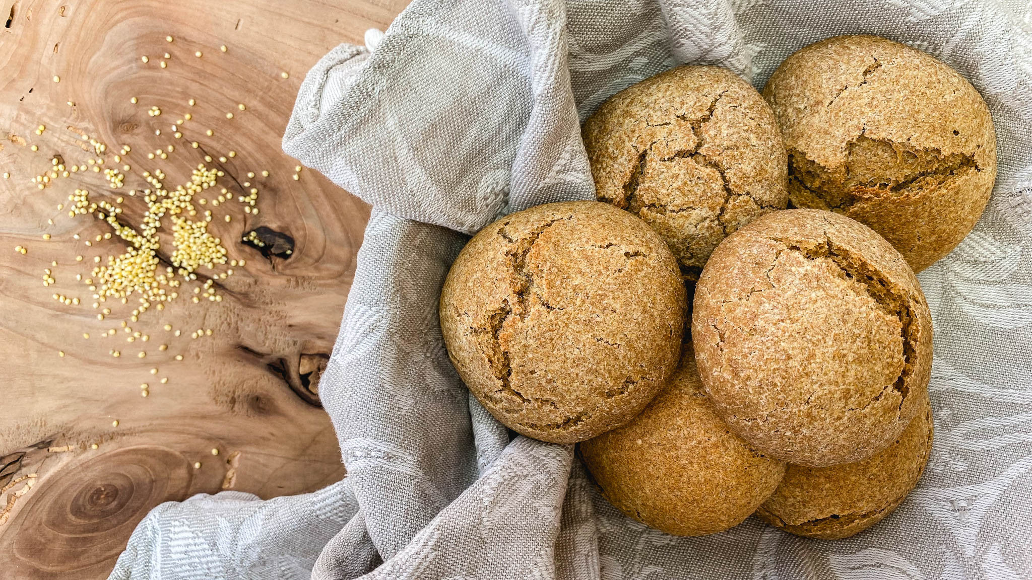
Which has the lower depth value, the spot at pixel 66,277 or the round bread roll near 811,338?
the round bread roll near 811,338

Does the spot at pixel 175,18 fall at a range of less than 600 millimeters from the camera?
yep

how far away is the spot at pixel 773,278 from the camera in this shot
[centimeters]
26.0 centimeters

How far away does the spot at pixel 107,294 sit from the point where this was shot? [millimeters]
369 millimeters

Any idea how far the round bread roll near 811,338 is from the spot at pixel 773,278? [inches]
0.9 inches

